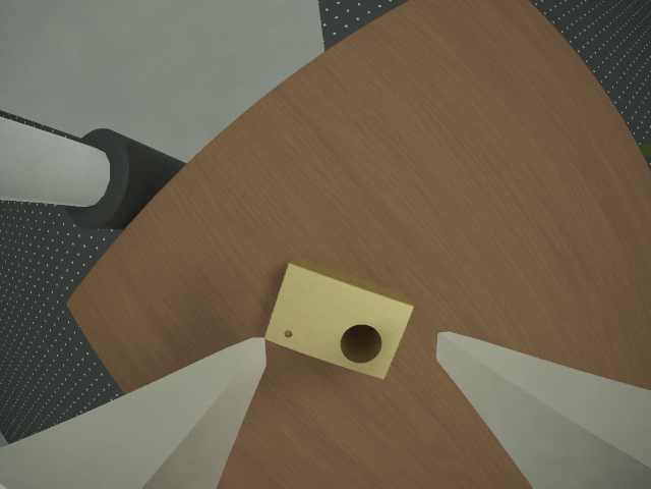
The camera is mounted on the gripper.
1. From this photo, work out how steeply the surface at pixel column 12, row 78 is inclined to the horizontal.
~90°
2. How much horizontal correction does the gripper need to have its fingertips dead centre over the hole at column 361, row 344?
~0.7 inches
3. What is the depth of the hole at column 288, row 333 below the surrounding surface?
~0.2 inches
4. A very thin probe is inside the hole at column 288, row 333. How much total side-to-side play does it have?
~0.2 inches
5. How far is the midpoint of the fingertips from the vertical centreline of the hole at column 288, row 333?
~1.5 inches
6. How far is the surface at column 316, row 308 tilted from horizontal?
~0°
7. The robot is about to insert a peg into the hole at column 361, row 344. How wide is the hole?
~1.0 inches
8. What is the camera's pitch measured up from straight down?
~4°
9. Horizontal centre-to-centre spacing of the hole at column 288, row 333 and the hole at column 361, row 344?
~1.7 inches
